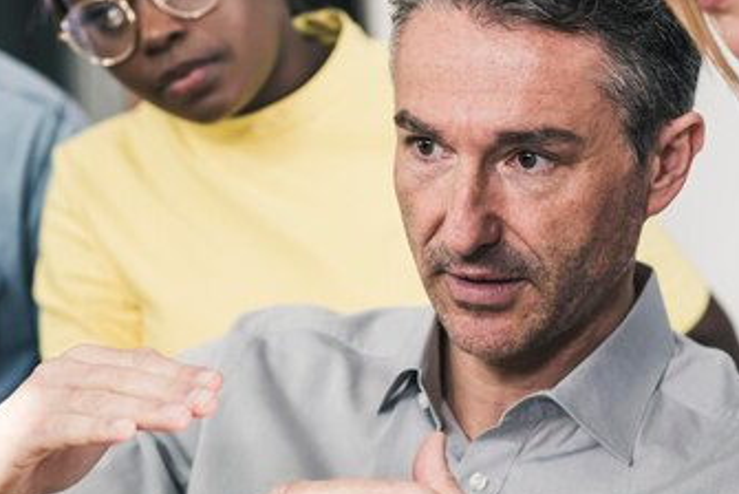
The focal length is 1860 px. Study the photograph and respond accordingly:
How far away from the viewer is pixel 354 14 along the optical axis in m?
1.21

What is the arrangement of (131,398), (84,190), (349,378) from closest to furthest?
(131,398)
(349,378)
(84,190)

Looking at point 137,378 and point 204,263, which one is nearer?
point 137,378

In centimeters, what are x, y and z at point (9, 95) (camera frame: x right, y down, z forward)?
(-26, -11, 138)

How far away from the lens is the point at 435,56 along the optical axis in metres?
0.93

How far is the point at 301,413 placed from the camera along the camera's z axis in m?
1.03

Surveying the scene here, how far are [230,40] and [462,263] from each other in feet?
0.98

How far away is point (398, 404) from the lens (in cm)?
101

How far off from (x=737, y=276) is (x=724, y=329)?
3 cm

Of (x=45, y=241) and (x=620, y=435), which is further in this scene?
(x=45, y=241)

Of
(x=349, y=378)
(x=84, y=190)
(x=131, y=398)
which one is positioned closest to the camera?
(x=131, y=398)

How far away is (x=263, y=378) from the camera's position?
3.41 feet

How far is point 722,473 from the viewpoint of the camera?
906 millimetres

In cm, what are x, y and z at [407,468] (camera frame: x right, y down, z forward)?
(2, 12, 99)

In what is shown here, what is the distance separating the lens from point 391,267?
1.11 m

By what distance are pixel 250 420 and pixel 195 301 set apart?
0.16 metres

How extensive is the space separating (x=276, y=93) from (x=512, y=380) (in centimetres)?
28

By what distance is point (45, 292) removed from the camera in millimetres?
1253

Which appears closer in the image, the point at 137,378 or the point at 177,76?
the point at 137,378

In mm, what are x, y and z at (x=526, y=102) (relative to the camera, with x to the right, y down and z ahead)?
(76, -70, 906)

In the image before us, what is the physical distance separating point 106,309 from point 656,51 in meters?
0.44

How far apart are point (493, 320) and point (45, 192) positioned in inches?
18.7

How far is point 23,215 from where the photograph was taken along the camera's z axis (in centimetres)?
133
